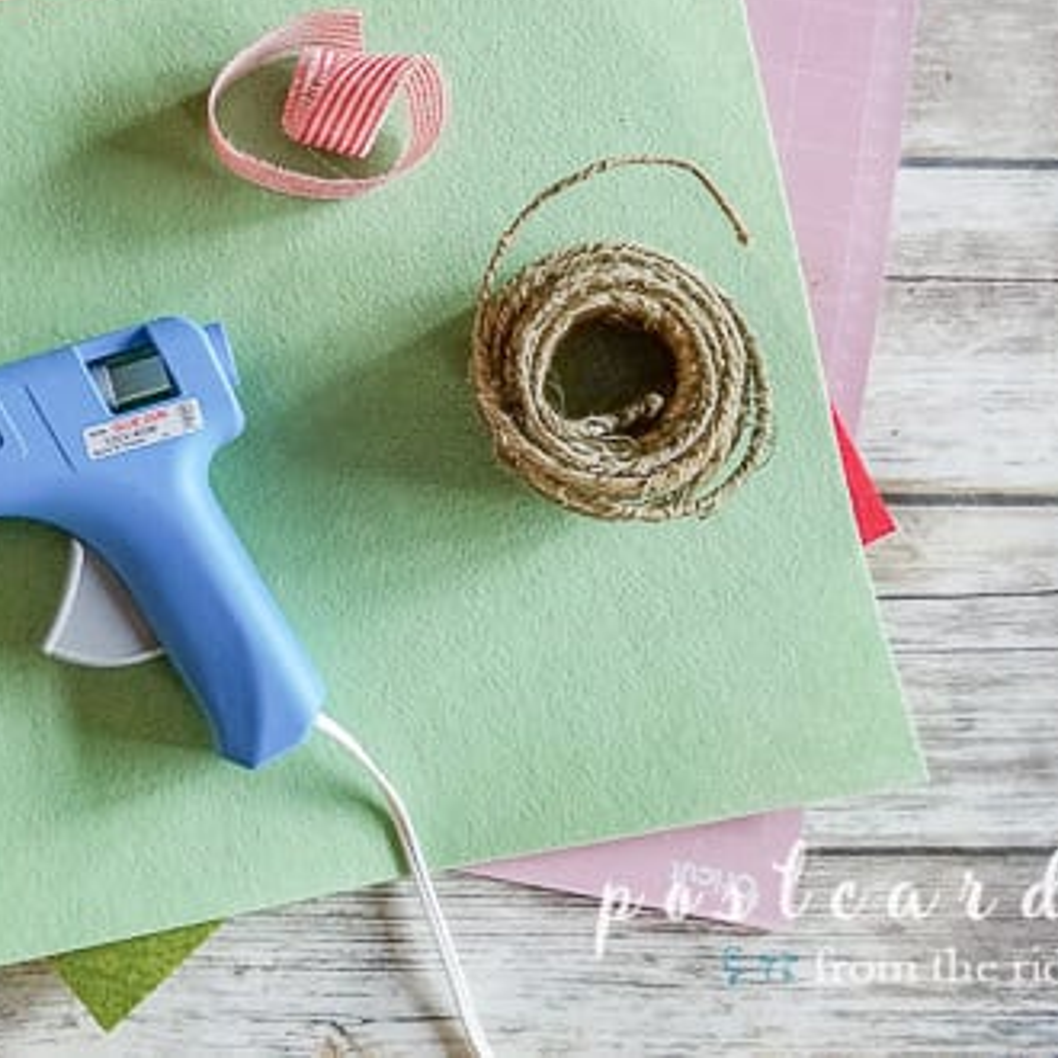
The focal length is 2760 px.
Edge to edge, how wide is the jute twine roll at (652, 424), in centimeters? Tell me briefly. To fit around the jute twine roll at (652, 424), the fingers should spread 9.9 cm.
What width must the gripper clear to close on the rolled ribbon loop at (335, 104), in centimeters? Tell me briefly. The physical width of the rolled ribbon loop at (335, 104) comes out to 7.4 cm.
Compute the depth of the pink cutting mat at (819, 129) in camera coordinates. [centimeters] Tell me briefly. Measured from the camera, the pink cutting mat at (819, 129) is 89.4 cm away.
